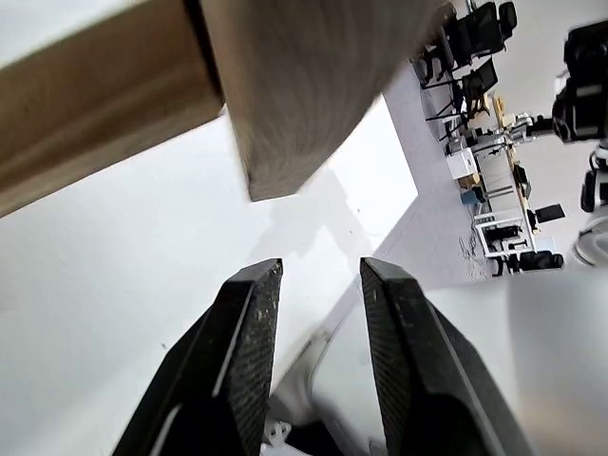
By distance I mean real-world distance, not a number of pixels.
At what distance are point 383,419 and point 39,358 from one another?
209mm

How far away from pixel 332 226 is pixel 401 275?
0.363 meters

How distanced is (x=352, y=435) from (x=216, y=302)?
23.6cm

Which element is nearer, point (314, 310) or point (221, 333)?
point (221, 333)

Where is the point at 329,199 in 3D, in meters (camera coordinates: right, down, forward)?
(0.028, -0.073, 0.445)

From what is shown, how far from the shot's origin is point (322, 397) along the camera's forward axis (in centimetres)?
26.7

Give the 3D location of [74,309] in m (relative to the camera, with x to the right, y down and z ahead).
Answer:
(-0.157, 0.042, 0.191)

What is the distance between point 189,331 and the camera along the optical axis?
2.54 inches

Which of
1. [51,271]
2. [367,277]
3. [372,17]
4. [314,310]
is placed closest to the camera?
[372,17]

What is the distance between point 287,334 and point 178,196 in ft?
0.624

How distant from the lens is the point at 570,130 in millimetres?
251

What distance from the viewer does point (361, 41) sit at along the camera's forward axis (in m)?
0.056

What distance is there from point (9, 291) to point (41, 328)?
0.092ft

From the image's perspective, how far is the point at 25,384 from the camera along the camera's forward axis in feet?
0.540

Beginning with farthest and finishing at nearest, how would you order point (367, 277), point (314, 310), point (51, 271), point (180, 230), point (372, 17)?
point (314, 310) → point (180, 230) → point (51, 271) → point (367, 277) → point (372, 17)

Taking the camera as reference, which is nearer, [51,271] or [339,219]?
[51,271]

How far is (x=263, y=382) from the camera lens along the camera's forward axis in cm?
7.6

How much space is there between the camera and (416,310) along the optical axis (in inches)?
2.57

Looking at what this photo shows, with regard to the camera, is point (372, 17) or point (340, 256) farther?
point (340, 256)

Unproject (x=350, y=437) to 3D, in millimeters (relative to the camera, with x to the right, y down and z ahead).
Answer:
(33, 164, 247)

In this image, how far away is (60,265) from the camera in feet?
0.623

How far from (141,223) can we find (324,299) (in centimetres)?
24.1

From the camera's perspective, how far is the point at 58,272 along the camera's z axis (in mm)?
188
